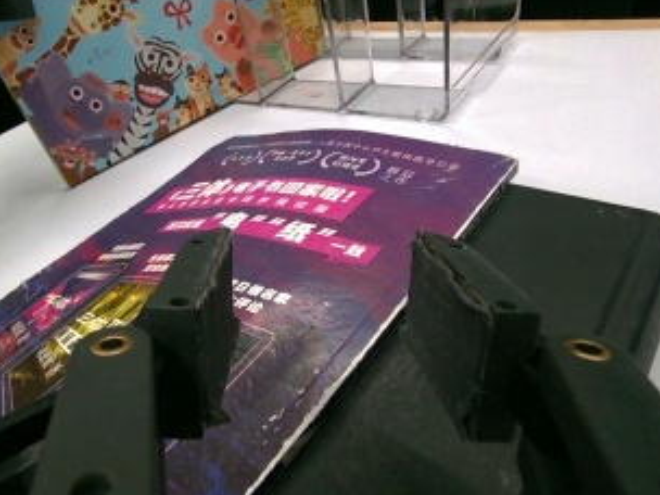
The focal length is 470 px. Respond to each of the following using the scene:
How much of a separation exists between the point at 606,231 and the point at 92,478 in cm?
17.0

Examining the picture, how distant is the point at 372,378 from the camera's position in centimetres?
13.7

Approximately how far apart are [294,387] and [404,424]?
0.101 feet

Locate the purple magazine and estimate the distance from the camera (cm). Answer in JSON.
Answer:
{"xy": [259, 252], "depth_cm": 17.5}

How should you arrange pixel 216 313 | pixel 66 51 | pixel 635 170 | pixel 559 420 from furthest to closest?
pixel 66 51 > pixel 635 170 > pixel 216 313 > pixel 559 420

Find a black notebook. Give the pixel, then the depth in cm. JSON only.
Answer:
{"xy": [574, 261], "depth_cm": 15.9}

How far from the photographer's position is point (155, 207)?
0.242 metres

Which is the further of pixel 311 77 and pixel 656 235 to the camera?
pixel 311 77

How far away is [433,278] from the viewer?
0.300ft

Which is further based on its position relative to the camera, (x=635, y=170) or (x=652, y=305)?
(x=635, y=170)

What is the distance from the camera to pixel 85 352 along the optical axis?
0.067 m

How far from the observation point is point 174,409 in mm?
75

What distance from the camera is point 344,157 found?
21.8cm

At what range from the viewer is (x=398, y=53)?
0.424 meters

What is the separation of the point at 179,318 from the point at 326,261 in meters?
0.096

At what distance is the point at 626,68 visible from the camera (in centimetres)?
33.2

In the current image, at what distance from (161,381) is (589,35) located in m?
0.426

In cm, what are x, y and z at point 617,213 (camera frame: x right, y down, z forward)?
(9.9, -1.2, 17.3)

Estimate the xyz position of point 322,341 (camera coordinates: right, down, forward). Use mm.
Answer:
(-3, 28, 141)
